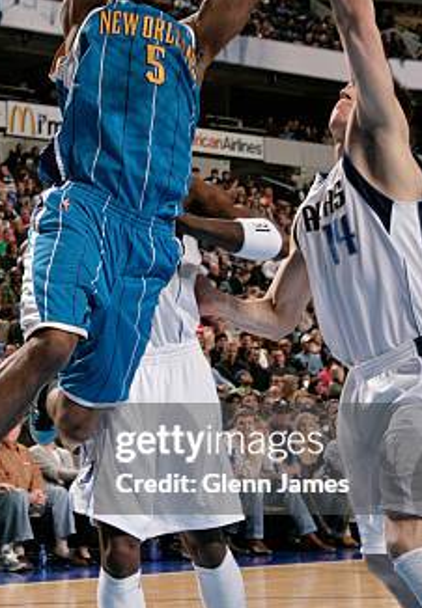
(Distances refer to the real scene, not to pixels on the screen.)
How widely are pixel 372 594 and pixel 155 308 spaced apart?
594 centimetres

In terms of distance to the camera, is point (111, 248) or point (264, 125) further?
point (264, 125)

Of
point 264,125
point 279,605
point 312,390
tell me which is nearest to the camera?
point 279,605

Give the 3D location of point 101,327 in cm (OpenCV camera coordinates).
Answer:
(-35, 7, 452)

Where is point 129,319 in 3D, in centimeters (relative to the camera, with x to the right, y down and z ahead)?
(-26, 5, 455)

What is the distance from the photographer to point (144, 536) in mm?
4653

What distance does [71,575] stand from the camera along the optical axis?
10.9 metres

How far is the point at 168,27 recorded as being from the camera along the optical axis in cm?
476

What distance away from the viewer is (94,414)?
468 cm

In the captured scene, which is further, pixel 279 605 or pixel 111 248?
pixel 279 605

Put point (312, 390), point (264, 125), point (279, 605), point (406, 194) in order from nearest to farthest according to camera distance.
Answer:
point (406, 194), point (279, 605), point (312, 390), point (264, 125)

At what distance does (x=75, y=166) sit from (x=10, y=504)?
6564 millimetres

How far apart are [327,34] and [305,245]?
29088 millimetres

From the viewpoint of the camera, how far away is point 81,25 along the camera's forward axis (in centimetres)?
465

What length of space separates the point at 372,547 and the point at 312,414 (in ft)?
29.4

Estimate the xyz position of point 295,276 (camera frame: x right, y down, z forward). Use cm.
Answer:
(30, -10, 502)

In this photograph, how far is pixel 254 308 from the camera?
16.5 ft

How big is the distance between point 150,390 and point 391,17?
107ft

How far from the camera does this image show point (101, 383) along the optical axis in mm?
4581

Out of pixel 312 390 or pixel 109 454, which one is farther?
pixel 312 390

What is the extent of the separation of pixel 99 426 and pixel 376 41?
1.57 m

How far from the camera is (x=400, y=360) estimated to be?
4.40 meters

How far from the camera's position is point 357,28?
420cm
